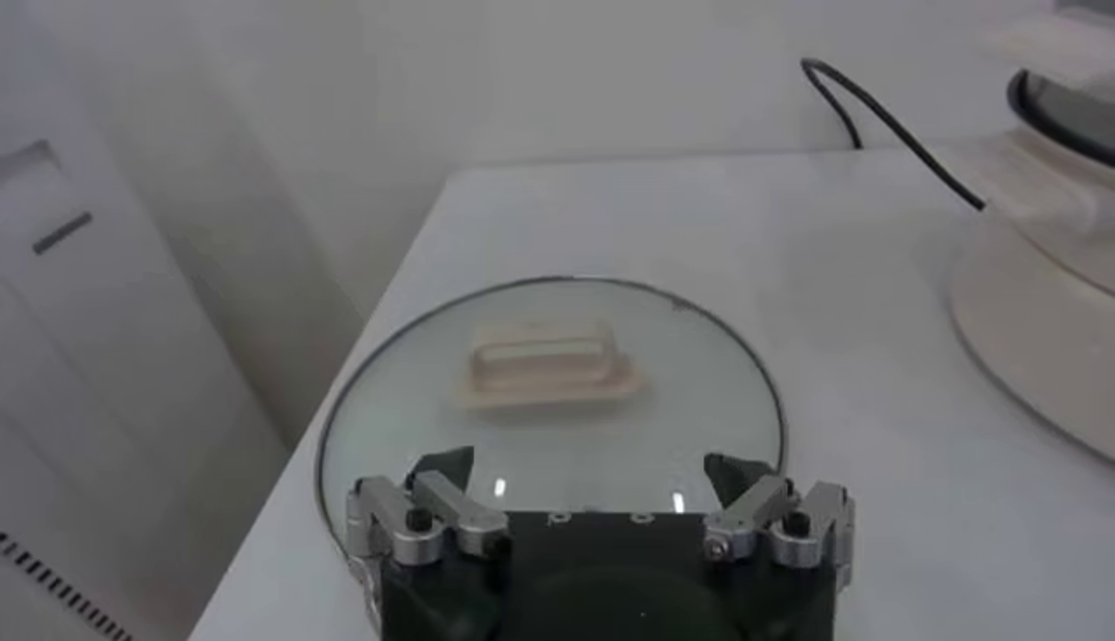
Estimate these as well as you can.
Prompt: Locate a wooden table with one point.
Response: Wooden table not visible

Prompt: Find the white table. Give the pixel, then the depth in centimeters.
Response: [837, 312], 41.5 cm

